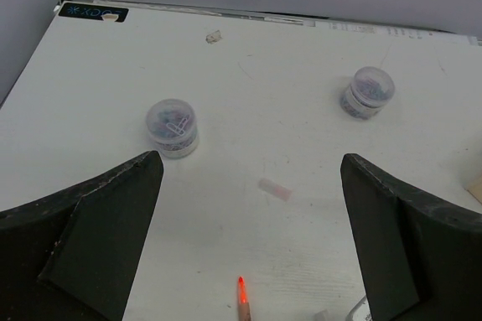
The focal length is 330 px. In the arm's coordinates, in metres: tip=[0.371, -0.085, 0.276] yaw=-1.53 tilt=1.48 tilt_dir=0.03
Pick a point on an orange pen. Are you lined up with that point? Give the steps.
Orange pen: at (245, 308)
Where the gripper would land if lowered vertically: (233, 268)
Offset right in the picture ~ 0.013 m
Offset up in the picture ~ -0.039 m
Picture right, in the arm's axes = (cos(yaw), sin(yaw)) = (cos(-1.53), sin(-1.53)) = (0.041, -0.999)
Picture up, in the arm's axes = (-sin(yaw), cos(yaw)) = (0.999, 0.041)
Move = offset right * picture right + offset up * picture up = 0.013 * (0.041, -0.999) + (-0.039) * (0.999, 0.041) = (-0.038, -0.015) m
Target = tip + move = (0.371, -0.085) + (-0.038, -0.015) = (0.333, -0.100) m
Length of the move = sqrt((-0.038)**2 + (-0.015)**2) = 0.041 m
Lined up (within 0.02 m)? 0.041 >= 0.02, so no
